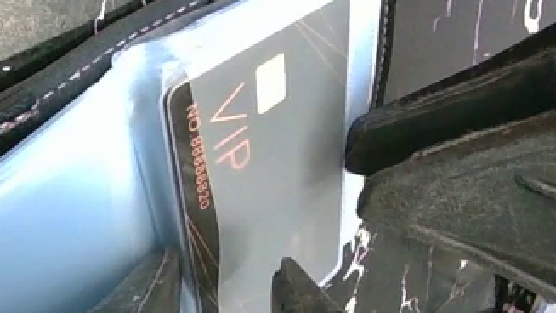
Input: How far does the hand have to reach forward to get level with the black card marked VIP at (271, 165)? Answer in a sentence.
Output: The along-axis distance from the fingertips to the black card marked VIP at (271, 165) works out to 0.020 metres.
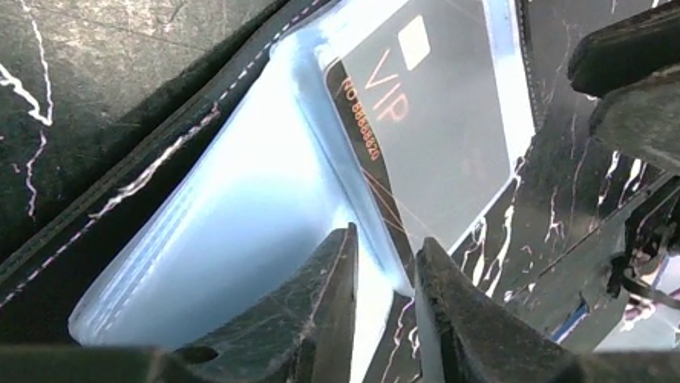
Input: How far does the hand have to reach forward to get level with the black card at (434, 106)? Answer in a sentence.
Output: The along-axis distance from the fingertips to the black card at (434, 106) works out to 0.031 metres.
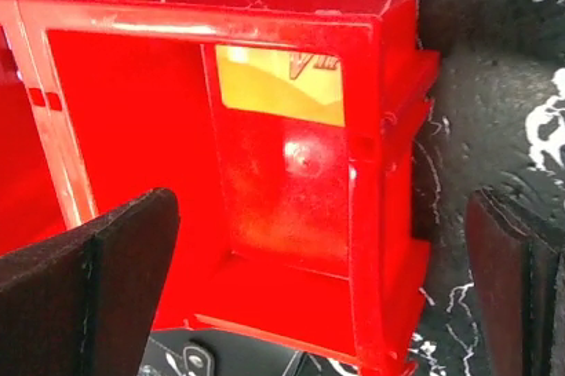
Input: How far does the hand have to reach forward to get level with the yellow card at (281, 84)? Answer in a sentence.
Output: The along-axis distance from the fingertips to the yellow card at (281, 84) works out to 0.086 metres.
